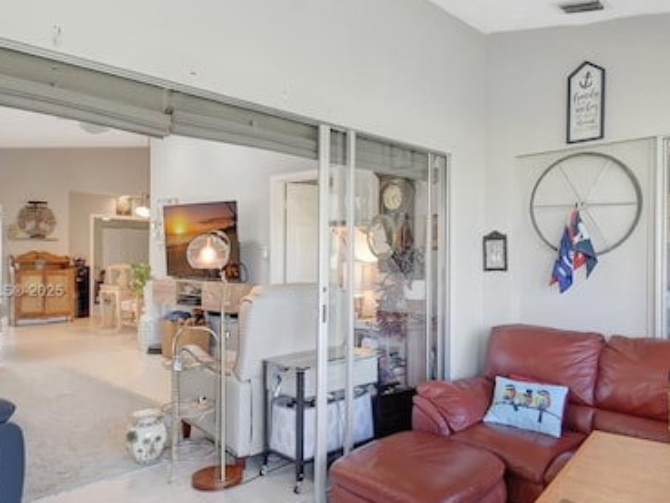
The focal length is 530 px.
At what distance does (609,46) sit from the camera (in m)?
3.26

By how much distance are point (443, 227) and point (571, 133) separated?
1059mm

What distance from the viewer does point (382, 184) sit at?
3.34 meters

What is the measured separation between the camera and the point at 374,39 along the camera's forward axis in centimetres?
312

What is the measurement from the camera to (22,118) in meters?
6.42

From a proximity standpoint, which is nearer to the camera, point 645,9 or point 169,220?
point 645,9

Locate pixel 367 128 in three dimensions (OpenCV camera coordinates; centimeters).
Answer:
(20, -69, 306)

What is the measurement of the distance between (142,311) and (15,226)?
2260mm

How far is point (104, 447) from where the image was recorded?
3.80 meters

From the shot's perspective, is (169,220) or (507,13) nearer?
(507,13)

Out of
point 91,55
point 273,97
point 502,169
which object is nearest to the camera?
point 91,55

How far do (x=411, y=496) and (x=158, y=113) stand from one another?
1893mm

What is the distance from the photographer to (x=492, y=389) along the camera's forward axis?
3090mm

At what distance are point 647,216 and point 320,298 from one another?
83.2 inches

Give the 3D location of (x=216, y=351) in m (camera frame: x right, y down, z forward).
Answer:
(-0.72, 0.64, 3.45)

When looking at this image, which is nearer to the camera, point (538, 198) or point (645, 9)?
point (645, 9)

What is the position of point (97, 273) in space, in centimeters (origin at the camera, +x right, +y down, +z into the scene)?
(-392, 41, 958)

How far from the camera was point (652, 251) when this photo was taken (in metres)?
3.07

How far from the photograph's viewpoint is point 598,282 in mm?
3307

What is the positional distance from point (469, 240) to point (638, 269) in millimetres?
1154

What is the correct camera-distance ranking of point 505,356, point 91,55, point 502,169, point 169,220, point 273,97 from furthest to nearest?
point 169,220, point 502,169, point 505,356, point 273,97, point 91,55

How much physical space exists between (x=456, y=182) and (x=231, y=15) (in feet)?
5.99

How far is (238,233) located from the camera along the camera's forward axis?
257 inches
